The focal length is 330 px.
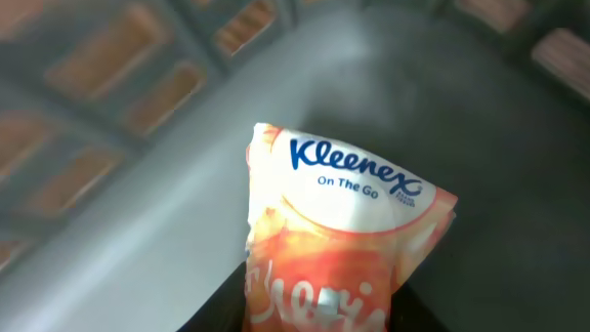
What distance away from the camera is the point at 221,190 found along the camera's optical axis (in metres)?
0.12

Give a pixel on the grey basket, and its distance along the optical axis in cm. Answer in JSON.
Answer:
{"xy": [183, 236], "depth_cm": 11.3}

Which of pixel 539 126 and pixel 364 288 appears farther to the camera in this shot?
pixel 539 126

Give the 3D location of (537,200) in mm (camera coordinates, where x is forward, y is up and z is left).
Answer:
(107, -12, -81)

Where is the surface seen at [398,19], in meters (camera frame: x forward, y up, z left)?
(0.122, 0.055, -0.039)

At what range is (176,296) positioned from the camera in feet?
0.36

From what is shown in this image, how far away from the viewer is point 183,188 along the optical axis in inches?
4.57

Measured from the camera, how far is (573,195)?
0.349 ft

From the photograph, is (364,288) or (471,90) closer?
(364,288)

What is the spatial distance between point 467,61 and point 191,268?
0.398ft

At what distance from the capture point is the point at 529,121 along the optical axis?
113mm

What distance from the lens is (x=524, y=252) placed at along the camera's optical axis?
4.11 inches

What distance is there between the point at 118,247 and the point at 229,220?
0.128ft

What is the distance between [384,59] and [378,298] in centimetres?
8.8

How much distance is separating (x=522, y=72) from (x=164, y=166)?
0.425 ft

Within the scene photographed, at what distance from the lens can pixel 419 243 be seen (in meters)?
0.07

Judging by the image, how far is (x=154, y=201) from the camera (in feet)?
0.38
